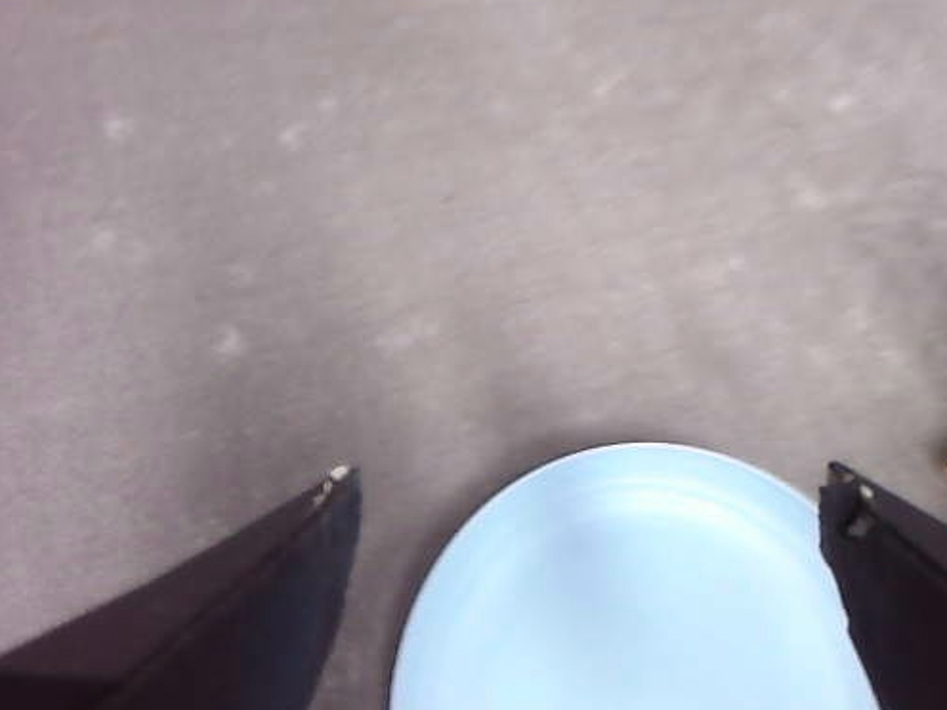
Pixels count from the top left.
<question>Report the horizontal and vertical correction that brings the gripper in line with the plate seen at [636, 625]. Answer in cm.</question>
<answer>1.7 centimeters to the right and 16.3 centimeters down to line up with the plate seen at [636, 625].</answer>
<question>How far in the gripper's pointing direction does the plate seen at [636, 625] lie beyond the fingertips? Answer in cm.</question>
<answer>The plate seen at [636, 625] is 17.5 centimeters ahead.</answer>
